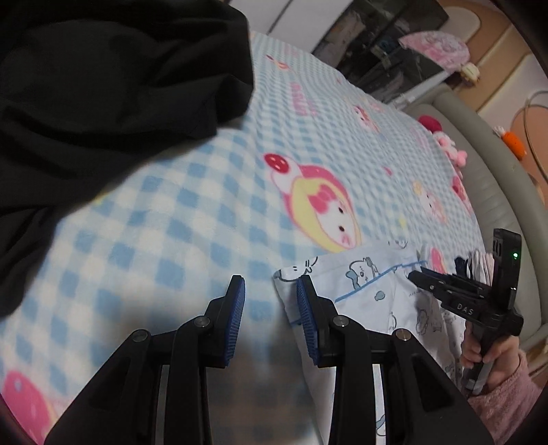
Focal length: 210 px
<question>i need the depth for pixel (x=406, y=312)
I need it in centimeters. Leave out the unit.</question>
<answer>18</answer>
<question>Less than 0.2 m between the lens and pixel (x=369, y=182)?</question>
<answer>no</answer>
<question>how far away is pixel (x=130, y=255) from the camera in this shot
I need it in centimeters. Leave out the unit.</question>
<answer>9</answer>
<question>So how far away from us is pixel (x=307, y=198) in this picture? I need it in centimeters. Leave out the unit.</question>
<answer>21</answer>
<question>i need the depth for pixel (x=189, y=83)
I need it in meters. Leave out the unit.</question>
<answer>0.13</answer>
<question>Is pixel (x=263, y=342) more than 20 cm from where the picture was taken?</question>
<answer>no</answer>
